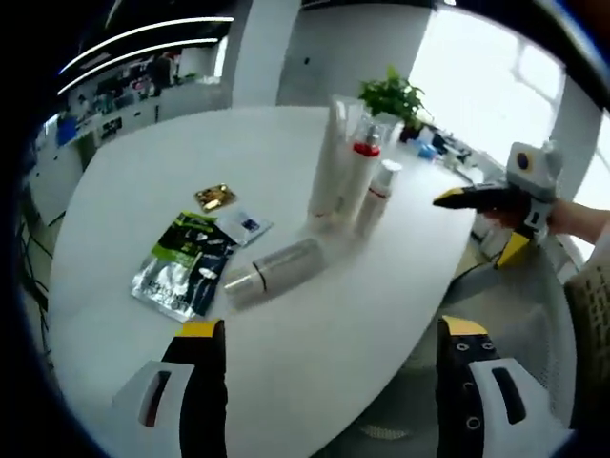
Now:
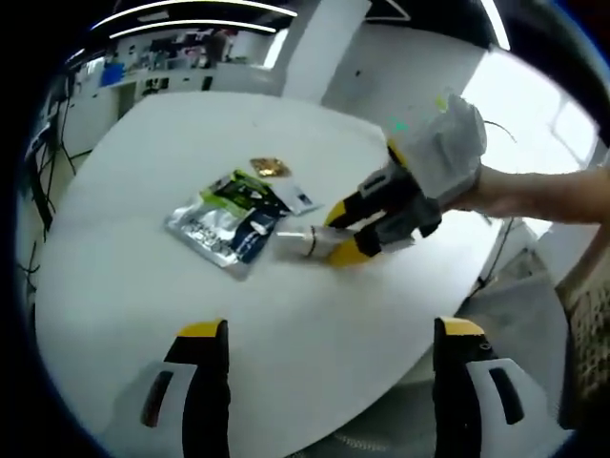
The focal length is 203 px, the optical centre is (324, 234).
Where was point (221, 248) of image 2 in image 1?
[179, 304]
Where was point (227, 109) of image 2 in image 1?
[173, 140]
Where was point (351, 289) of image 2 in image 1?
[309, 314]
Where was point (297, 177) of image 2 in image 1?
[243, 200]
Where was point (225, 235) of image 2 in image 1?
[179, 289]
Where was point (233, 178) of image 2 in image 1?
[179, 223]
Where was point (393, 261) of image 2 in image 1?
[356, 268]
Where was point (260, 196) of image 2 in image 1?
[206, 236]
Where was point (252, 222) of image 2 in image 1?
[200, 269]
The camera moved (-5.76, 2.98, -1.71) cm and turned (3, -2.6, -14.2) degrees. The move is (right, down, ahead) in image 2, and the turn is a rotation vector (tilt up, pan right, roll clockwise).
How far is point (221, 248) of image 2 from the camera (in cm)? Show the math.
Same point in image 1: (179, 304)
Lens distortion: too large to triangulate
Estimated depth ≈ 18.6 cm
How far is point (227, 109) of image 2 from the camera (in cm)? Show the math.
Same point in image 1: (173, 140)
Lens distortion: too large to triangulate
Estimated depth ≈ 50.8 cm
